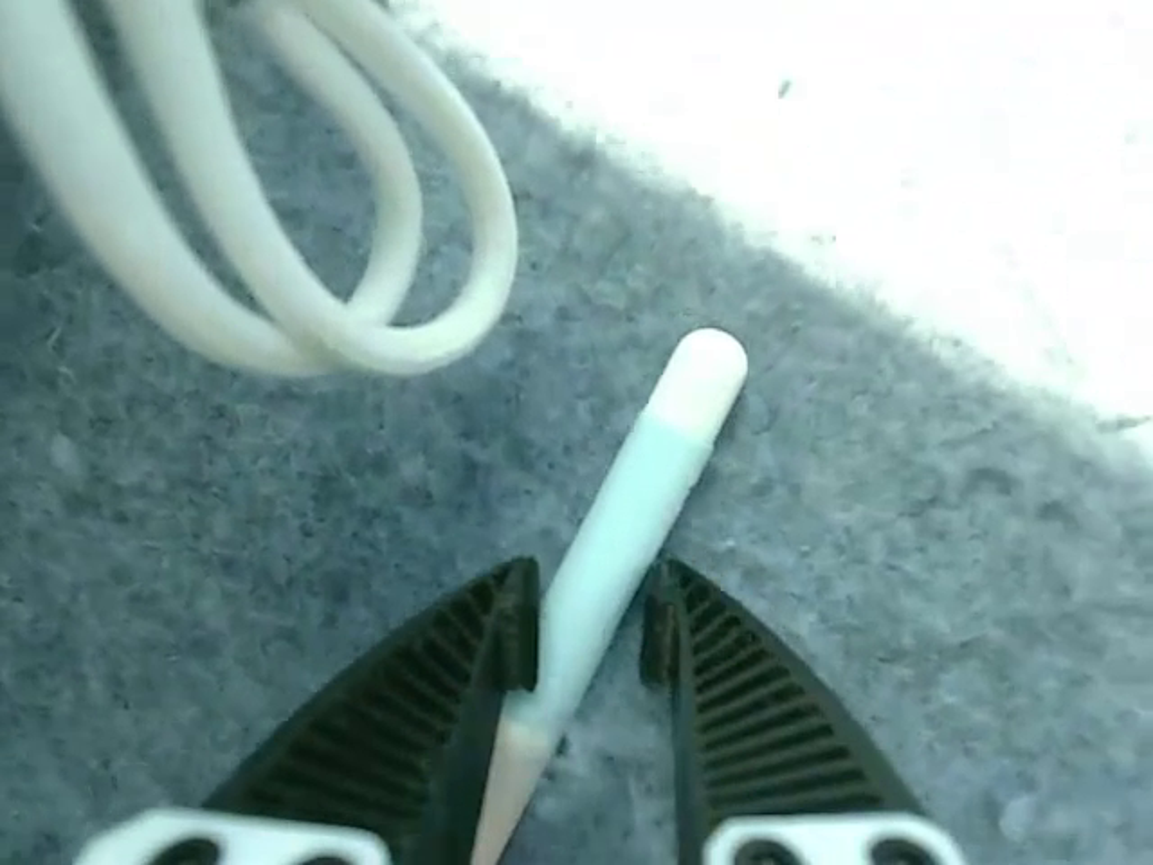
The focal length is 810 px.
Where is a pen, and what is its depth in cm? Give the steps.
Location: (622, 523)
Endpoints: (555, 575), (624, 611)
Span in the image = √((624 - 555)² + (611 - 575)²) = 78 px
Real span ≈ 1.2 cm
Depth = focal length × real span / span in the image = 810 × 1.2 / 78 = 12.5 cm
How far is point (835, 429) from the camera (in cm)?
12.0
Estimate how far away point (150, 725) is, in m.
0.14
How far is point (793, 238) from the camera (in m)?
0.12
